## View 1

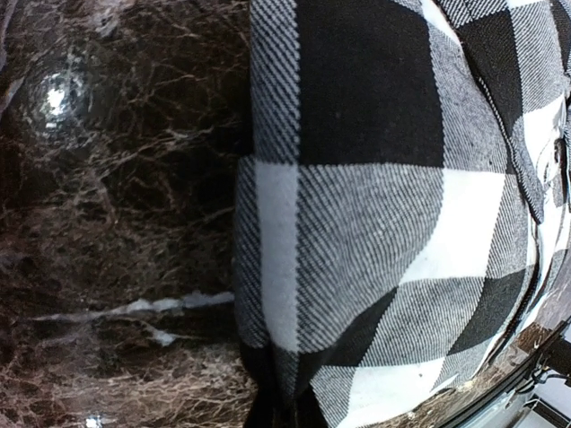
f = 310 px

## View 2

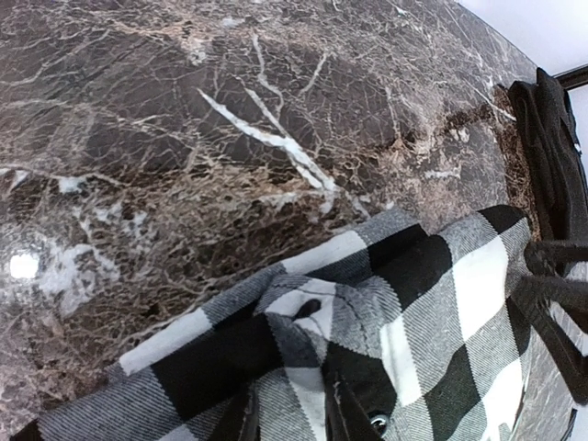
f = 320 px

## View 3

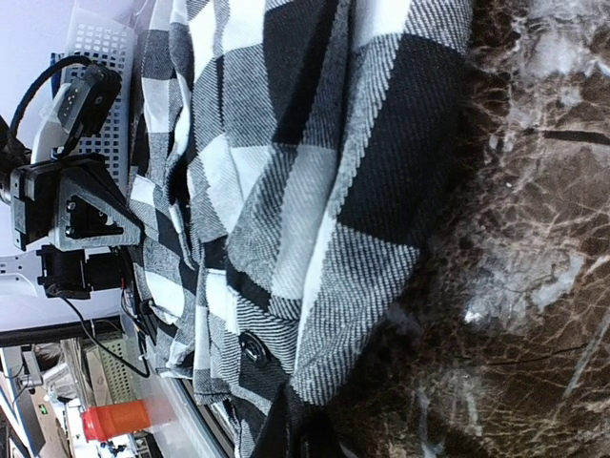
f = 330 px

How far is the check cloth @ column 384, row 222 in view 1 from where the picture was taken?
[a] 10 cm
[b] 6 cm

b

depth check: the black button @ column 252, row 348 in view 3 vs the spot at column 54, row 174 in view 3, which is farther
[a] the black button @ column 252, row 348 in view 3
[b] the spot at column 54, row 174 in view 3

b

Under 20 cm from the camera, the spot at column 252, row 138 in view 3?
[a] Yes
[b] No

a

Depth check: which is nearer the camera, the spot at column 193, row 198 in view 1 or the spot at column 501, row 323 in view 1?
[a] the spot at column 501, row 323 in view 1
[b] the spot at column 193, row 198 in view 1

b

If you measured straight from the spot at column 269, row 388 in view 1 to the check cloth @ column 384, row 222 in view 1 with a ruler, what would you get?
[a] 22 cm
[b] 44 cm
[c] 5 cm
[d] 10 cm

c

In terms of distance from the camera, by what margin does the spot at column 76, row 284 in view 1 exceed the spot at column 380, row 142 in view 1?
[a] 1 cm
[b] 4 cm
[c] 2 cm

c

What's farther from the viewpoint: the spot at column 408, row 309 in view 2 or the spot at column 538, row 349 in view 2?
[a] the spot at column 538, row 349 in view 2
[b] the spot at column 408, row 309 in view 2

a

